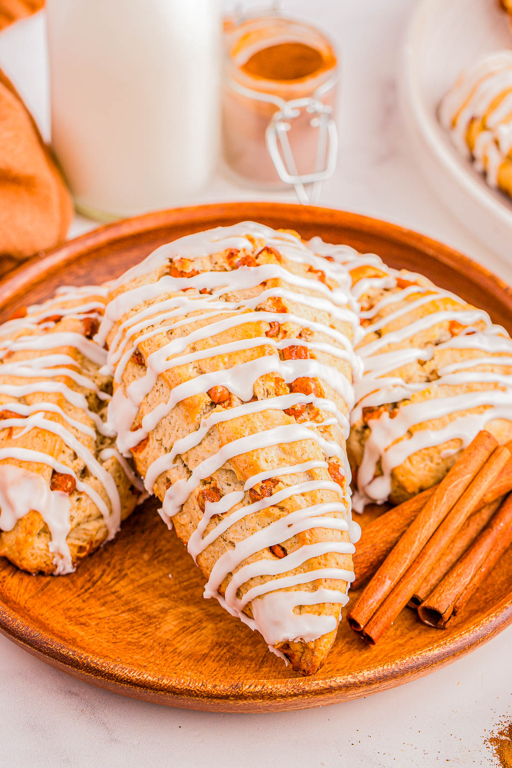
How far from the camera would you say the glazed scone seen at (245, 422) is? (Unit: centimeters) about 27.7cm
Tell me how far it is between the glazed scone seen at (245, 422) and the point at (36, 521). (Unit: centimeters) about 6.2cm
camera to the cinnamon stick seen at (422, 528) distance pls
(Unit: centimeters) about 29.6cm
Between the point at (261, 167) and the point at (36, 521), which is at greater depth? the point at (261, 167)
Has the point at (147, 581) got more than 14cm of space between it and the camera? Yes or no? yes
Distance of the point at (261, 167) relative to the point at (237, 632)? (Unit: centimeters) about 20.6cm
